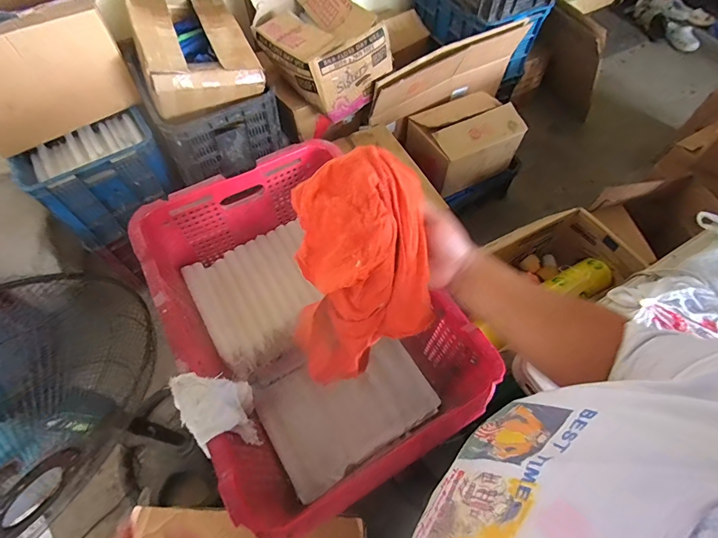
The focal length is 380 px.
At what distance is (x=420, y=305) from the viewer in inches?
14.99

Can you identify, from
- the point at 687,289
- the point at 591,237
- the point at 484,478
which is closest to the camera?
the point at 484,478

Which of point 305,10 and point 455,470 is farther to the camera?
point 305,10

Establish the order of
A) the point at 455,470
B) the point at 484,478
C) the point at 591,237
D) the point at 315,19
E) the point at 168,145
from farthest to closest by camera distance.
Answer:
the point at 315,19 > the point at 168,145 > the point at 591,237 > the point at 455,470 > the point at 484,478

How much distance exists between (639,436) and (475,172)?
1405 mm

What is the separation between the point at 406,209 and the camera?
1.172ft

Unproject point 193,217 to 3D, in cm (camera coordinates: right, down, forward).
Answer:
(-28.7, -9.0, 66.2)

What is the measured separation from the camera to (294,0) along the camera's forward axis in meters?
1.37

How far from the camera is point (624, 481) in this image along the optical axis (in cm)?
18.9

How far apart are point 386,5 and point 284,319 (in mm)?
1723

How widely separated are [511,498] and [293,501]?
52.2 cm

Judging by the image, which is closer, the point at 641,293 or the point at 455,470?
the point at 455,470

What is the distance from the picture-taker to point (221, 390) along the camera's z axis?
49.4 cm

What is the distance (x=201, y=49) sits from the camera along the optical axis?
119.3 cm

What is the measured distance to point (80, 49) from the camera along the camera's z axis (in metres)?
1.05

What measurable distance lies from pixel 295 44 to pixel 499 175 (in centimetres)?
91.8

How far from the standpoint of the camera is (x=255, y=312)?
0.70 metres

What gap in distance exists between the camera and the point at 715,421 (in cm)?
20.1

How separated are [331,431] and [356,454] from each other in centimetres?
6.1

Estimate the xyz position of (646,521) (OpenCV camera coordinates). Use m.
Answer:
(0.126, 0.111, 0.167)

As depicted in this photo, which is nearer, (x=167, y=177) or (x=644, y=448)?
(x=644, y=448)

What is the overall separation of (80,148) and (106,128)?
4.26 inches

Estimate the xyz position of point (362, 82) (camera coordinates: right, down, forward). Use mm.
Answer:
(11, -588, 1203)
